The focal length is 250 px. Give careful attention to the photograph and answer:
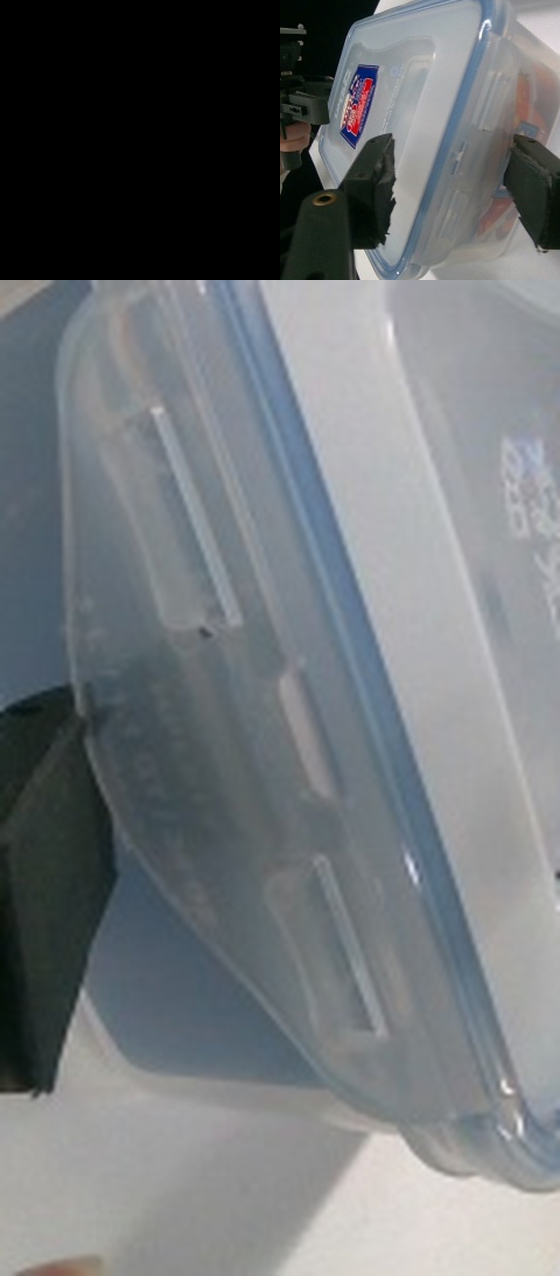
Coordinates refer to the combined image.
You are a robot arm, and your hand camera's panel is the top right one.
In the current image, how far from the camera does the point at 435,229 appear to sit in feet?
0.27

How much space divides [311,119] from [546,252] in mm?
204

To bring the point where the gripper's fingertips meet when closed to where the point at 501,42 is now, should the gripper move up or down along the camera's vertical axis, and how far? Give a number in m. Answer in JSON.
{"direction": "up", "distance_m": 0.036}

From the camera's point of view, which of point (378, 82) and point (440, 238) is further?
point (378, 82)

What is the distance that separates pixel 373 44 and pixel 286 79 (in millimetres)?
142

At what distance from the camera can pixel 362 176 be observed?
70mm

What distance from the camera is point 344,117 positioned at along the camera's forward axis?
20.5cm

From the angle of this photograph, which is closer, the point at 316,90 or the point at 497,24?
the point at 497,24

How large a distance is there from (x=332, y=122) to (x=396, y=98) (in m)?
0.12

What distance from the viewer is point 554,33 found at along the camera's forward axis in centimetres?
15.8

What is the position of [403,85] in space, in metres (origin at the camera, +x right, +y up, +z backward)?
(-0.008, 0.028, -0.129)

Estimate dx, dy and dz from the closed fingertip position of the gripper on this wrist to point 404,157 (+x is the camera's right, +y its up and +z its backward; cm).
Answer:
(-1.9, -0.1, 1.1)

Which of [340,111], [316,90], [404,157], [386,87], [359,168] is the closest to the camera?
[359,168]

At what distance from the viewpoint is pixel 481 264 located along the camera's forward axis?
0.15m

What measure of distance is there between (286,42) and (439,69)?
255 millimetres

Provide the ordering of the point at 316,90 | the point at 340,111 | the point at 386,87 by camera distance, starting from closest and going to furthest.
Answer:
1. the point at 386,87
2. the point at 340,111
3. the point at 316,90

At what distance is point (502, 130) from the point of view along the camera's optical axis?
0.08 m

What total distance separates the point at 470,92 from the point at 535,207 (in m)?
0.04

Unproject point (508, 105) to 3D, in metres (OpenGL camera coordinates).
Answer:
(0.029, 0.011, -0.083)

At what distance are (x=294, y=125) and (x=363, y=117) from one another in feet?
0.49

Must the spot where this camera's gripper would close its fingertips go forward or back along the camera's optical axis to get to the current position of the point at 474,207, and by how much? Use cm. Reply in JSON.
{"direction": "back", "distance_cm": 2.3}

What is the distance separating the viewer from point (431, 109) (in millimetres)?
94

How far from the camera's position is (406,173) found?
9.7 centimetres

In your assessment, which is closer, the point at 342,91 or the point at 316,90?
the point at 342,91

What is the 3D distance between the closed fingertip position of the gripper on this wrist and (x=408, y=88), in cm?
3.7

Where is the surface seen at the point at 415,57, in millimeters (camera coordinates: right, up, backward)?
(-2, 40, -123)

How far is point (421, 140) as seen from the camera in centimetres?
9.4
